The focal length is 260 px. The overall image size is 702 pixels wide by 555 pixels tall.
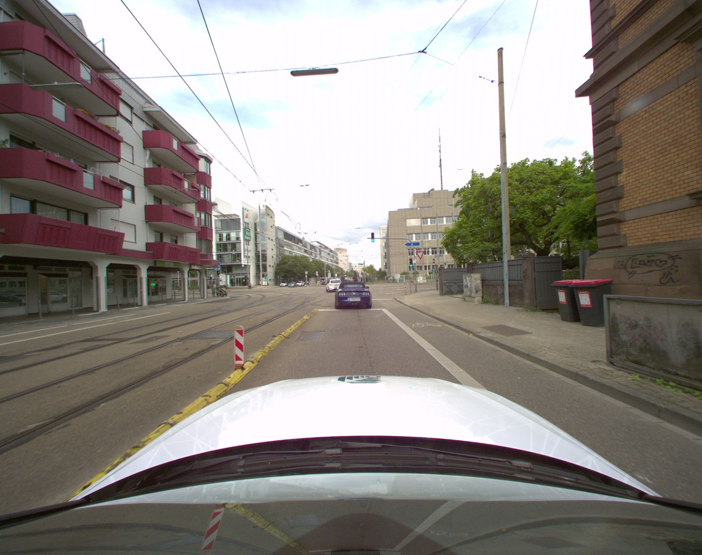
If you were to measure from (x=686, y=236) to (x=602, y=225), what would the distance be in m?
1.70

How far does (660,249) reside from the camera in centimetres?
536

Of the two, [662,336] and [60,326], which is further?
[60,326]

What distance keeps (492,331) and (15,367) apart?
10286 mm

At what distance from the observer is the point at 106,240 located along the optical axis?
14787mm

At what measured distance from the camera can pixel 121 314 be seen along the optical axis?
1524 cm

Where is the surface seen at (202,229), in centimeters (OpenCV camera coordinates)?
(-1547, -466, 2648)

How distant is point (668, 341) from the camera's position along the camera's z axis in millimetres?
3147

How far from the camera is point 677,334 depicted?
3.06m

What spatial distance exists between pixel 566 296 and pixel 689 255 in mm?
2274

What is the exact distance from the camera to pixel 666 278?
5.23 m

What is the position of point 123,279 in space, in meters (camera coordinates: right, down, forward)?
(-19.44, 0.29, 21.93)

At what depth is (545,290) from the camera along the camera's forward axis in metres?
9.04

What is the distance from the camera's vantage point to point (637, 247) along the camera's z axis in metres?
5.88

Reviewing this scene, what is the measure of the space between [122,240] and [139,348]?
13481mm

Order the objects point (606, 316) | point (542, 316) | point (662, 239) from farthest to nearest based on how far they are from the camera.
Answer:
1. point (542, 316)
2. point (662, 239)
3. point (606, 316)

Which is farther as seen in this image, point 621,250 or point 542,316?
point 542,316

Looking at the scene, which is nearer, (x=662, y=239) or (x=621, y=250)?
(x=662, y=239)

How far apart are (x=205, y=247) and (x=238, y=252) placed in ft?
177

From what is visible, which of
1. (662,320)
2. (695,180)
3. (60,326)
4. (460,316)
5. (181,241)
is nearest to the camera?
(662,320)

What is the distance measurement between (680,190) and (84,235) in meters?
22.1

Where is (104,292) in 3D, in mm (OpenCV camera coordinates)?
(-15357, 1003, 16058)

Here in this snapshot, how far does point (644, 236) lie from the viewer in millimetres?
5793
